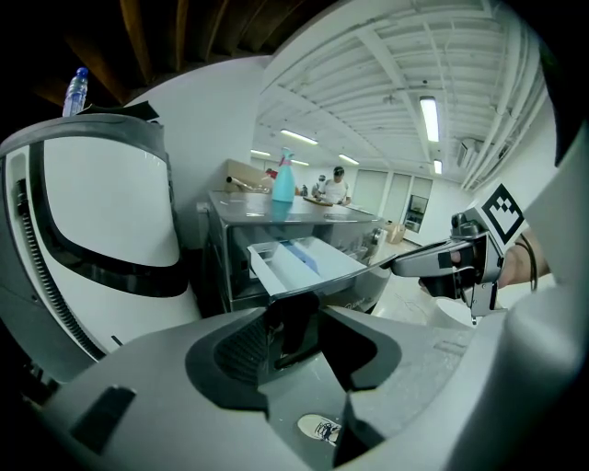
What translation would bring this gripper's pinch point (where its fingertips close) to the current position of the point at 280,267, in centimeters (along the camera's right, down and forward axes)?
(-3.0, 0.6, 14.2)

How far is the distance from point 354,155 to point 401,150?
1801 millimetres

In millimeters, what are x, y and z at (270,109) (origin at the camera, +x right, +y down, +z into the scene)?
(-472, -2691, 2338)

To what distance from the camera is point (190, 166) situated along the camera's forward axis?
1.098 m

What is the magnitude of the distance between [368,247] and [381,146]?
429.6cm

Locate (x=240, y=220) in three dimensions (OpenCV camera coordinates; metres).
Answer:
(-0.077, -0.022, 0.199)

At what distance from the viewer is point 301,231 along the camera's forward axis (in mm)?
271

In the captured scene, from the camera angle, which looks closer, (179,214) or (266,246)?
(266,246)

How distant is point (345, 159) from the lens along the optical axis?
4.774 meters

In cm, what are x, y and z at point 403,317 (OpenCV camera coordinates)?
(137.0, 102.3, 128.9)

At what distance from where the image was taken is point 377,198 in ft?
16.492

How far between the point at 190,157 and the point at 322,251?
5.000 ft

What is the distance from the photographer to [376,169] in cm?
482.4

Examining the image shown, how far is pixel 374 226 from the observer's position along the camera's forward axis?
42.3cm

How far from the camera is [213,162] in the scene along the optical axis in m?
1.228

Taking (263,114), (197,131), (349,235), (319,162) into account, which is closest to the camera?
(349,235)

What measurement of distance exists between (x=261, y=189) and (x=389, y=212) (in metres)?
5.673

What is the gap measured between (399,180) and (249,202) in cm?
627.0

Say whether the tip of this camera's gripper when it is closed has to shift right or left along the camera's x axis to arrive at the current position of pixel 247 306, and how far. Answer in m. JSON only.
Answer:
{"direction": "left", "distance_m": 0.089}

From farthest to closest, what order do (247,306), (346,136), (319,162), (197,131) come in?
(319,162), (346,136), (197,131), (247,306)

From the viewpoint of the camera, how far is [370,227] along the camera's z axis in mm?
404

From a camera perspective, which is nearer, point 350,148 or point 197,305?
point 197,305

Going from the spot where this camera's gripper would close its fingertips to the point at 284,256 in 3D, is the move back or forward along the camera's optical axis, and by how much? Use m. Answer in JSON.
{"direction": "forward", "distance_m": 0.133}

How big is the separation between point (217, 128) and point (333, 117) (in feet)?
8.100

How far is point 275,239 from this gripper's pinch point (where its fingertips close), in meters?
0.143

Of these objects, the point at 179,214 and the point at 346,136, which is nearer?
the point at 179,214

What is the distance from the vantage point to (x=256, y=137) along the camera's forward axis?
3.993 meters
